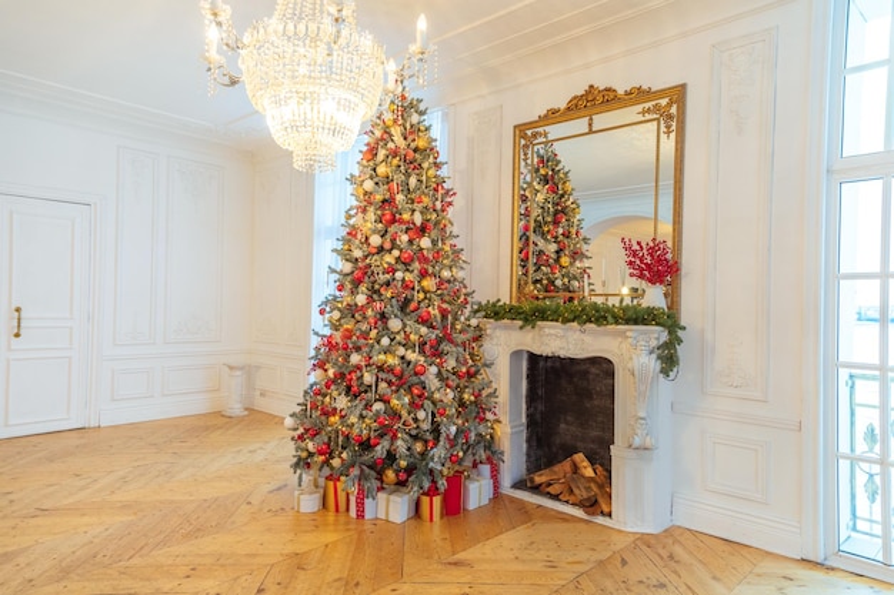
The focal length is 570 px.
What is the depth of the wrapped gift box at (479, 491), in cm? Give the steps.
Edges: (476, 476), (476, 508)
Actual size ≈ 21.6 cm
Apparent size = 508 - 476 = 32 px
Distance from the camera = focal length * actual size / apparent size = 570 * 21.6 / 32 = 384.8 cm
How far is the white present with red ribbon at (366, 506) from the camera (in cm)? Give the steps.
Edges: (361, 491), (361, 519)
Actual size ≈ 17.1 cm
Apparent size = 519 - 491 = 28 px
Distance from the camera = focal length * actual size / apparent size = 570 * 17.1 / 28 = 348.1 cm
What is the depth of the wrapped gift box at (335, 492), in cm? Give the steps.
Edges: (335, 477), (335, 513)
Actual size ≈ 22.8 cm
Apparent size = 513 - 477 = 36 px
Distance from the camera = focal length * actual size / apparent size = 570 * 22.8 / 36 = 361.0 cm
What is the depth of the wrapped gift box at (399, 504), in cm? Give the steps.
Edges: (376, 506), (416, 506)
Actual size ≈ 24.2 cm
Apparent size = 416 - 376 = 40 px
Distance from the camera = focal length * actual size / apparent size = 570 * 24.2 / 40 = 344.9 cm
